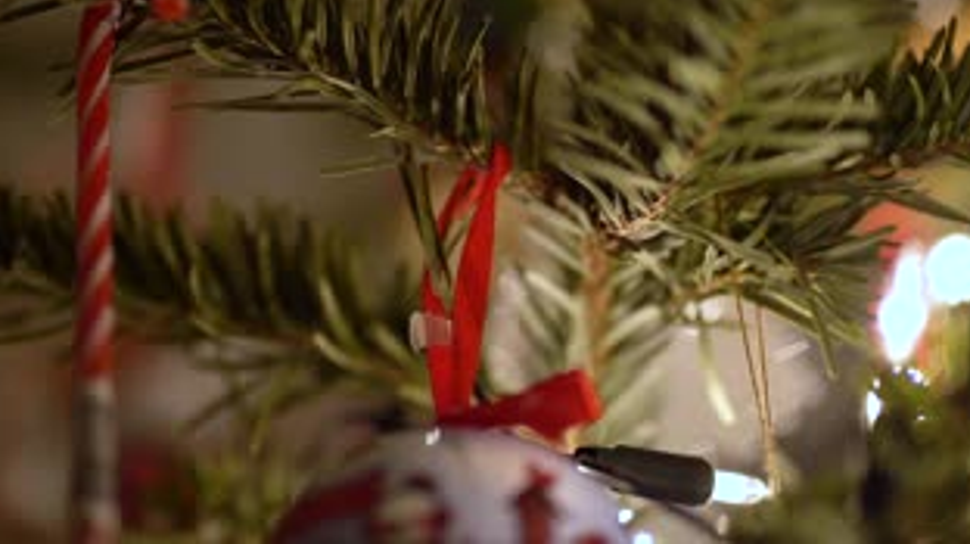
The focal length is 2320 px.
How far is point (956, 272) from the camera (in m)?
0.709
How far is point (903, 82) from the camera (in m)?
0.531
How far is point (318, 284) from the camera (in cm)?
59.5
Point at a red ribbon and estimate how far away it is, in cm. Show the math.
Pixel: (471, 324)
Endpoints: (452, 188), (517, 424)
Size in the image = √((517 − 452)² + (424 − 188)²) = 245 px
Real size ≈ 5.5 cm
Depth = focal length × real size ÷ size in the image = 2320 × 5.5 ÷ 245 = 52.1 cm
